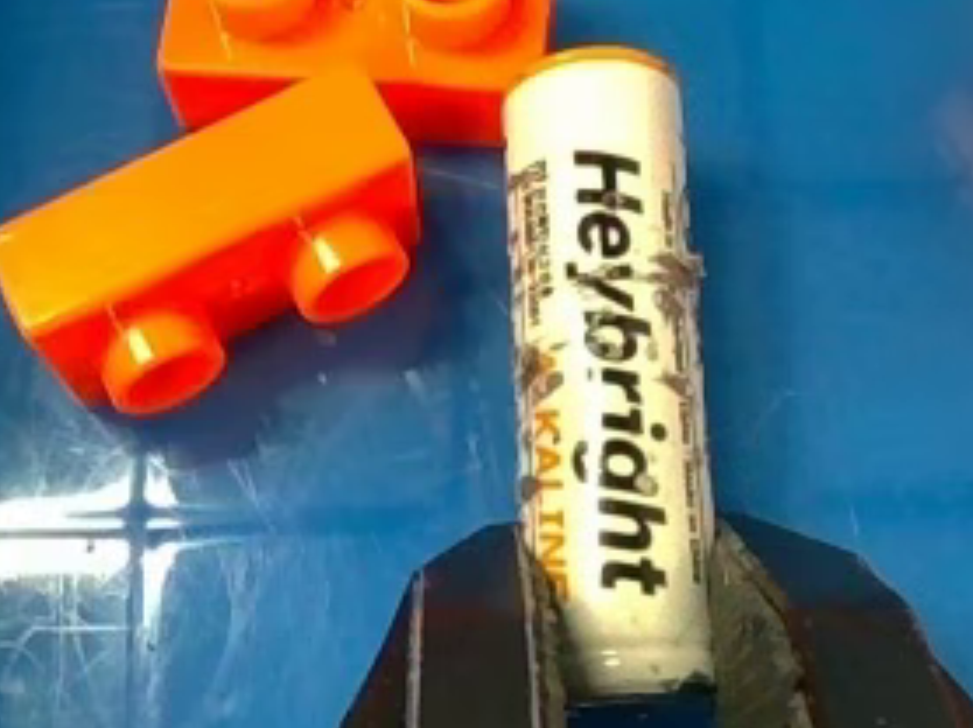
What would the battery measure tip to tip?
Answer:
About 49 mm
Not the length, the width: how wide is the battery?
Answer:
About 14 mm
